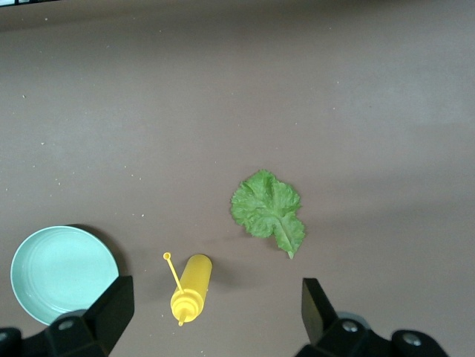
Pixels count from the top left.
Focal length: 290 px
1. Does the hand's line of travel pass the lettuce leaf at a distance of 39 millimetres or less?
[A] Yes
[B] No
B
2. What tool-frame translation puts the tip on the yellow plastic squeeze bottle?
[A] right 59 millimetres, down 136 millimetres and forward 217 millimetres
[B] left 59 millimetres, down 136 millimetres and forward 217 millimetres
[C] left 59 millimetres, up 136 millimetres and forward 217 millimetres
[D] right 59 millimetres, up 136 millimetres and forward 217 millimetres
B
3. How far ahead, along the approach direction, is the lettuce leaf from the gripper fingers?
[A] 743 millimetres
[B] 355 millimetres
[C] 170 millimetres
B
